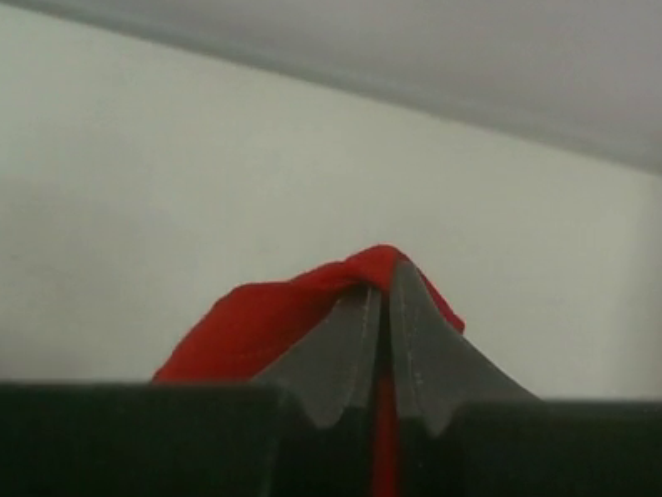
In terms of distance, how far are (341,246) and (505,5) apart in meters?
0.238

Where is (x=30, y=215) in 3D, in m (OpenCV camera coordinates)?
(-0.249, -0.029, 0.565)

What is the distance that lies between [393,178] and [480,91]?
0.122 m

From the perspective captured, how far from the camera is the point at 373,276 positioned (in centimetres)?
13.7

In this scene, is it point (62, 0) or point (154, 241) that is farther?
point (62, 0)

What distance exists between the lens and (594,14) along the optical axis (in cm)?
48.6

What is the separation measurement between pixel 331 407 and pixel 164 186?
52.4 cm

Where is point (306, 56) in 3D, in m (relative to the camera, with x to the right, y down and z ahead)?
(-0.024, -0.191, 0.642)

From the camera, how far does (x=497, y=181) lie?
56.4cm

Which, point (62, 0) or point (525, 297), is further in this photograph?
point (62, 0)

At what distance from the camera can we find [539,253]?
1.720 feet

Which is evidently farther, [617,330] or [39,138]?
[39,138]

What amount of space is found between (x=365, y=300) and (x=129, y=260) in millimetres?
446

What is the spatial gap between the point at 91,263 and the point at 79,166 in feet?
0.343

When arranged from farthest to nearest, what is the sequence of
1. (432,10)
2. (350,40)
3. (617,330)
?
(350,40) > (432,10) > (617,330)

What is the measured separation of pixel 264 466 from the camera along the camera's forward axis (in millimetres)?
36

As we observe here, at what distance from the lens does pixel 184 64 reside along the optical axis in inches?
25.83

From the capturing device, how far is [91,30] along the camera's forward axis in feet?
2.250

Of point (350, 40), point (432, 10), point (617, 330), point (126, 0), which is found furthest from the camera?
point (126, 0)

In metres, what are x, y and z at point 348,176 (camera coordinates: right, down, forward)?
(0.016, -0.064, 0.573)

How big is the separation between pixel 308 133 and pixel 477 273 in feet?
0.674

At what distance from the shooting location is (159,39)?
2.246 ft

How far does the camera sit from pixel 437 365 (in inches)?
3.59
